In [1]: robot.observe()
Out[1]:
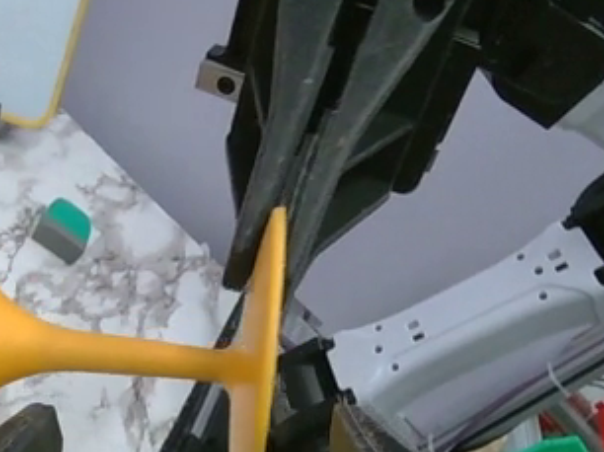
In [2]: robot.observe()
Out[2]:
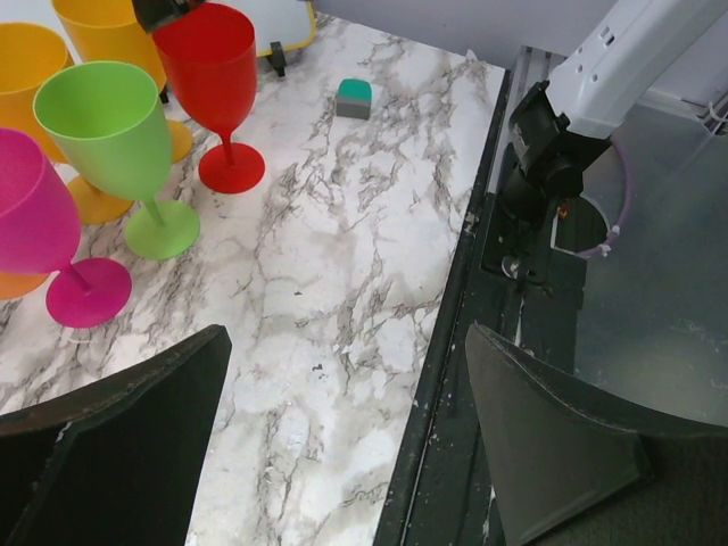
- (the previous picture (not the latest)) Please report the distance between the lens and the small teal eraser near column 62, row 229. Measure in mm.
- 660 millimeters.
